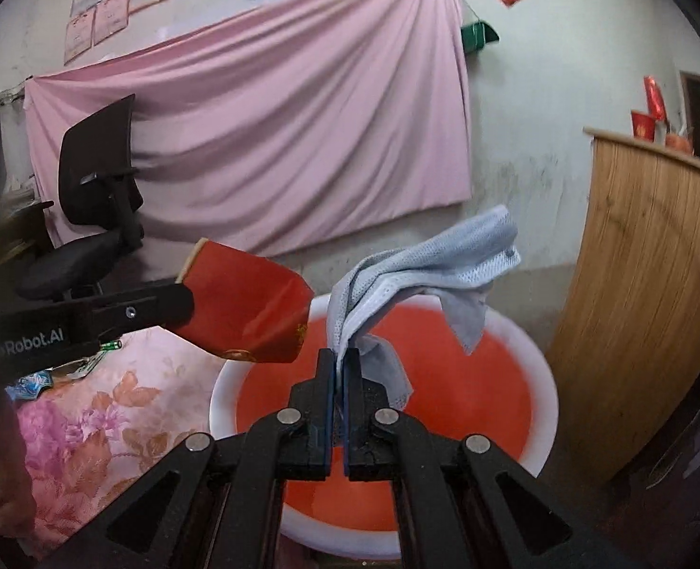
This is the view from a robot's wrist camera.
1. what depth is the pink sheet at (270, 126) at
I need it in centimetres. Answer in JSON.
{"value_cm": 84.3}
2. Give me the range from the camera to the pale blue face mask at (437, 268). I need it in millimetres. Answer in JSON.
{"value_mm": 121}
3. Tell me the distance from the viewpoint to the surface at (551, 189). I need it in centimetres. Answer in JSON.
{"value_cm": 111.3}
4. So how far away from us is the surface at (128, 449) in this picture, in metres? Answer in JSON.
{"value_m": 0.125}
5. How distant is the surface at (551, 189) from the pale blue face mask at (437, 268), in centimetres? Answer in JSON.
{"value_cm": 144.3}
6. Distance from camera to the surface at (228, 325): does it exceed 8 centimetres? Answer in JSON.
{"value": true}
